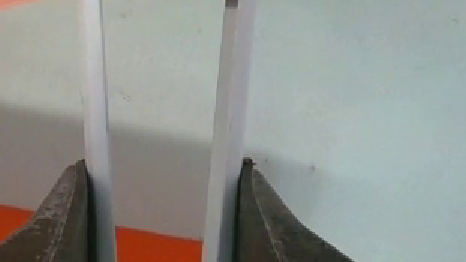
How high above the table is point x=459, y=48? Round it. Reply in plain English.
Point x=459, y=48 is 0 centimetres above the table.

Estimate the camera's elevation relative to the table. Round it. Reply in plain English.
The lens's height over the table is 23 centimetres.

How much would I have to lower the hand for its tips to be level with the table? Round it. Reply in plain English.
The fingertips are 9 centimetres off the table.

